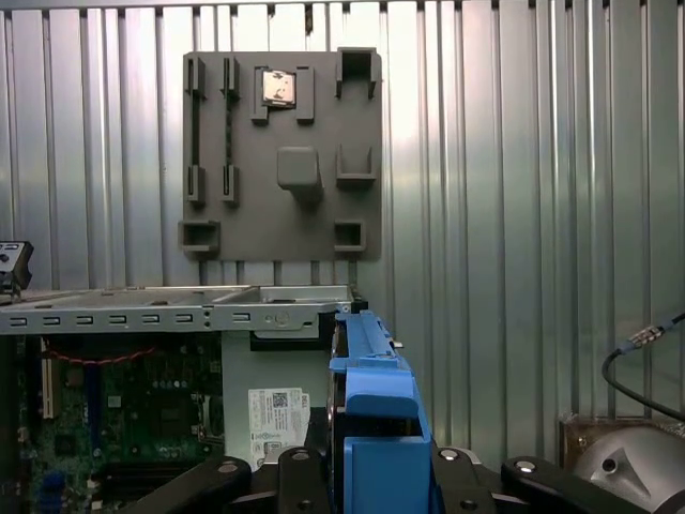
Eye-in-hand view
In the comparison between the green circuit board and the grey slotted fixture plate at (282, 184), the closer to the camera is the grey slotted fixture plate.
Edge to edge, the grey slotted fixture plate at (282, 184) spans 20.2 cm.
